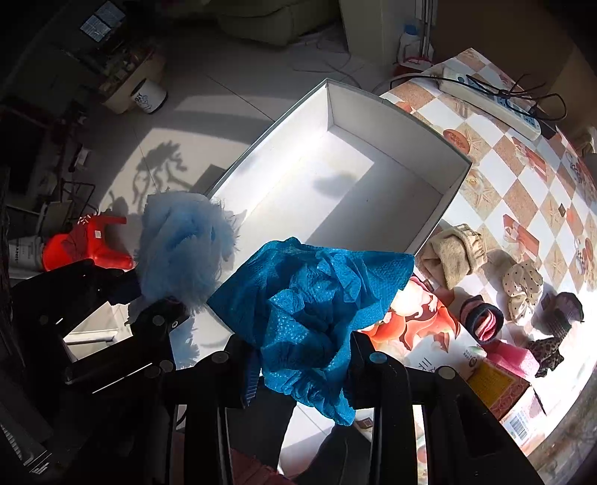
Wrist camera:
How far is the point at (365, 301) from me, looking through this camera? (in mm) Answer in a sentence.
The point at (365, 301) sits 85 millimeters from the camera.
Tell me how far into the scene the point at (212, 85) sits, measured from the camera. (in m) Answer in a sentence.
In this image, the depth of the point at (212, 85) is roughly 1.157 meters.
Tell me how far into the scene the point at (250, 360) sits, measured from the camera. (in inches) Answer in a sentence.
In camera coordinates, the point at (250, 360) has a depth of 3.1 inches.
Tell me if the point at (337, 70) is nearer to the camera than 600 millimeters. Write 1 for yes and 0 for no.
0
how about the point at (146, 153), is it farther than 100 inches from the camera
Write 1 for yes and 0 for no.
0
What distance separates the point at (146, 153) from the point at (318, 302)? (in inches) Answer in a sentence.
In the real scene, the point at (146, 153) and the point at (318, 302) are separated by 68.0 inches, point to point.
